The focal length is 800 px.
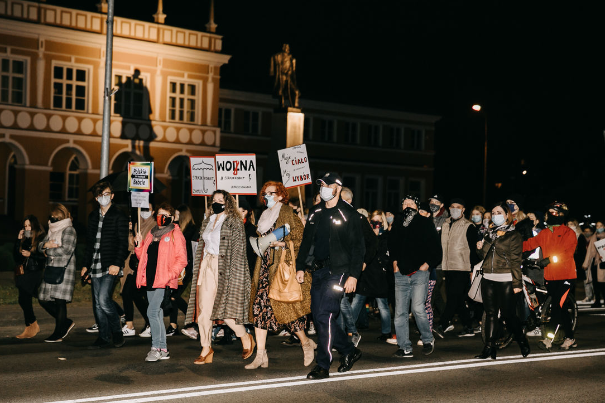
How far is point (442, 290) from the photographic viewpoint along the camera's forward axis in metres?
19.4

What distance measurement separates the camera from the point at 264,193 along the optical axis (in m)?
9.12

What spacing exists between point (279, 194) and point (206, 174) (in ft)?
14.8

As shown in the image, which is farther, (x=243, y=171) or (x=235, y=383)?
(x=243, y=171)

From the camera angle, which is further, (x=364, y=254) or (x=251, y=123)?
(x=251, y=123)

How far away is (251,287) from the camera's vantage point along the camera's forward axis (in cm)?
930

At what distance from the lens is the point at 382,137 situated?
181ft

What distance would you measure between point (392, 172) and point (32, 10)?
29069 millimetres

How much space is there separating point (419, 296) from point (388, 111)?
150 feet

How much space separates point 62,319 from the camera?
10629mm

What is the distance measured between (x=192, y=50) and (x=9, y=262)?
67.4 ft

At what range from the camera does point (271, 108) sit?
160ft

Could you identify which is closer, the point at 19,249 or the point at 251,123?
the point at 19,249

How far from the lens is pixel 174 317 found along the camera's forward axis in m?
11.6

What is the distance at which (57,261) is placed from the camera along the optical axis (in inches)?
408

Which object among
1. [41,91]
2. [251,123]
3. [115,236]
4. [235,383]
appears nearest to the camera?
[235,383]

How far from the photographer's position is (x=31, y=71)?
112 ft

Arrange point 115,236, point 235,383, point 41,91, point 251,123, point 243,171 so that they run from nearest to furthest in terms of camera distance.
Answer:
point 235,383, point 115,236, point 243,171, point 41,91, point 251,123

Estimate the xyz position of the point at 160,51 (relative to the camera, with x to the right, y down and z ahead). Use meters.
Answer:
(-6.70, -7.08, 37.45)

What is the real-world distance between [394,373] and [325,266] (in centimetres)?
143

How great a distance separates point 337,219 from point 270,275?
1.12 metres

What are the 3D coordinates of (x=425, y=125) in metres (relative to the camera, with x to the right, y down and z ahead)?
(8.87, -5.50, 57.83)

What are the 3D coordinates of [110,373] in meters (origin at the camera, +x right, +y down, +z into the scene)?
(-2.02, 1.81, 8.34)
